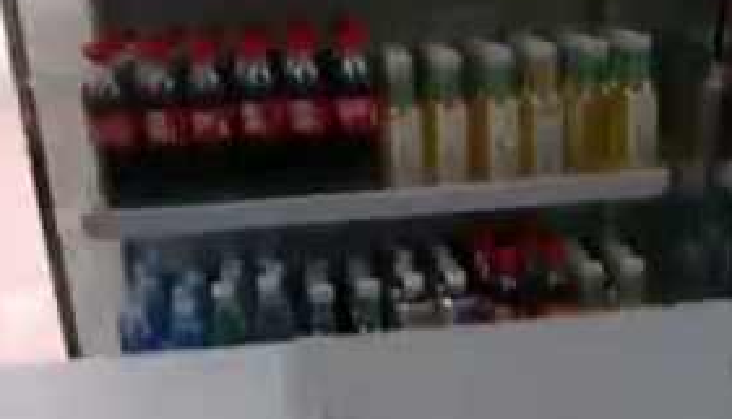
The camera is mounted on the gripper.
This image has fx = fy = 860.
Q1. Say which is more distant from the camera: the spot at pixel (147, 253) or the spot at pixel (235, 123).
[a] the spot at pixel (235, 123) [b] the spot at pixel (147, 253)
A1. [b] the spot at pixel (147, 253)

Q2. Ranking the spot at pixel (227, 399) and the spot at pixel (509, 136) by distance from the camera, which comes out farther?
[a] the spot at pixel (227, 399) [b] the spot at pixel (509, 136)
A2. [b] the spot at pixel (509, 136)

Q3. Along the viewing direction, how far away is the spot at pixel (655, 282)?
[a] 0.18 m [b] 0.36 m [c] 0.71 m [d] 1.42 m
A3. [d] 1.42 m

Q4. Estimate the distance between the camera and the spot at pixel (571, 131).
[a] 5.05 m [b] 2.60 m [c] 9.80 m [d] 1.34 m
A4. [d] 1.34 m

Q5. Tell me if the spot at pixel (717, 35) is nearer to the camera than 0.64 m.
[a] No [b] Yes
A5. [a] No

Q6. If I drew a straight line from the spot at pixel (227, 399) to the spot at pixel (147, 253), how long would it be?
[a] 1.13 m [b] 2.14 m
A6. [a] 1.13 m

